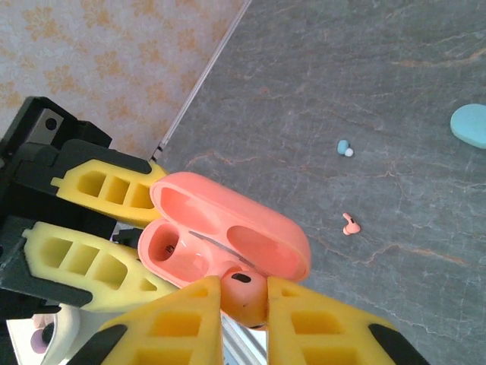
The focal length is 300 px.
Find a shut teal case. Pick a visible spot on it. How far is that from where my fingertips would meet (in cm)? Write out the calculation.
Where the fingertips would meet: at (247, 291), depth ≈ 9.3 cm
Shut teal case: at (471, 125), depth ≈ 33.8 cm
Forward = object depth - fingertip depth = 33.8 - 9.3 = 24.5 cm
Right of the fingertips ≈ 25.8 cm
Down from the fingertips ≈ -9.7 cm
Straight-line distance = √(forward² + right² + down²) = √(24.5² + 25.8² + (-9.7)²) = 36.9 cm
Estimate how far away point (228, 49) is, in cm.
64.4
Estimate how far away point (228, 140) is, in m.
0.58
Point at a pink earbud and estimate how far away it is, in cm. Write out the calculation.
Pixel: (244, 292)
Edge pixels: (243, 271), (243, 325)
Apparent size = 325 - 271 = 54 px
True size ≈ 1.5 cm
Depth = focal length · true size / apparent size = 300 · 1.5 / 54 = 8.3 cm
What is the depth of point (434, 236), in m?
0.35
